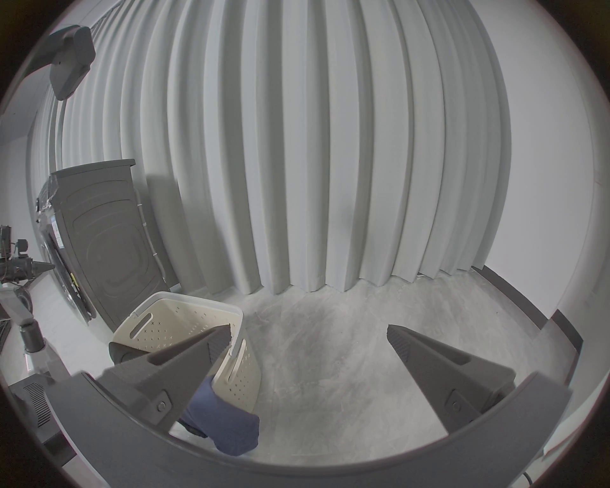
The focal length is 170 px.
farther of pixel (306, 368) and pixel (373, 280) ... Pixel (373, 280).
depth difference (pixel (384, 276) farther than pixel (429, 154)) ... 0.276 m.
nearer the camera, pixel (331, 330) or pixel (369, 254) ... Pixel (331, 330).
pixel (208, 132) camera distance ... 0.608 m.
